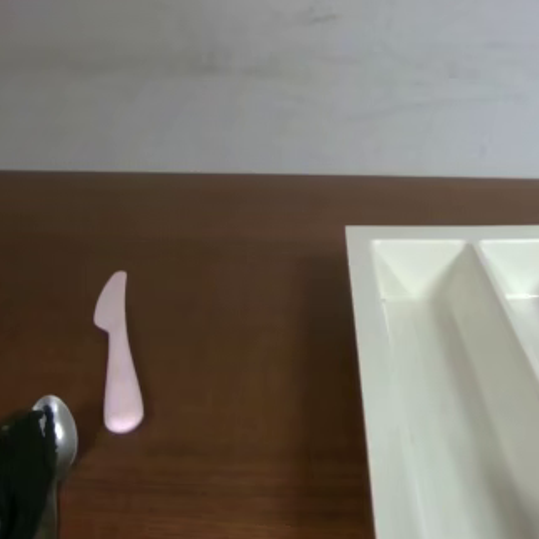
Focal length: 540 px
(1) How much space is there between your fingertips and the pale plastic utensil at pixel x=125, y=413? In centimetres, please.
Solution: 24.3
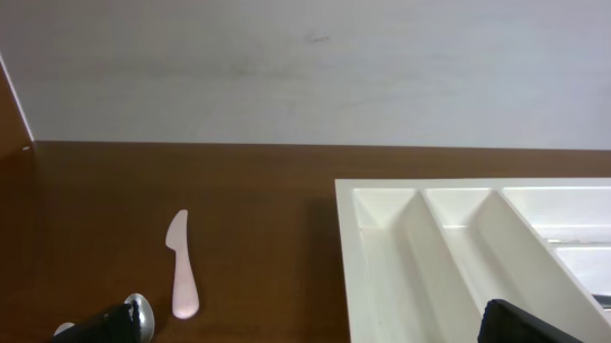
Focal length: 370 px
(2) How much space is there between your fingertips and the pale plastic utensil at pixel x=187, y=304? In centimetres, please.
Solution: 24.4
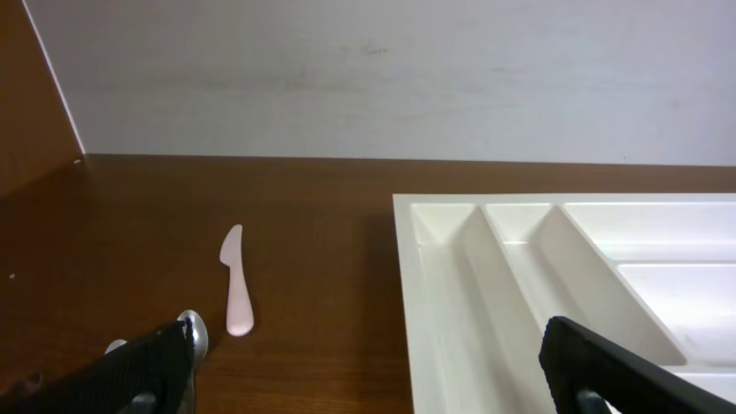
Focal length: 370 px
(3) How much space is there between your fingertips and the pale plastic utensil at pixel x=238, y=300? In centimetres, please.
Solution: 26.5
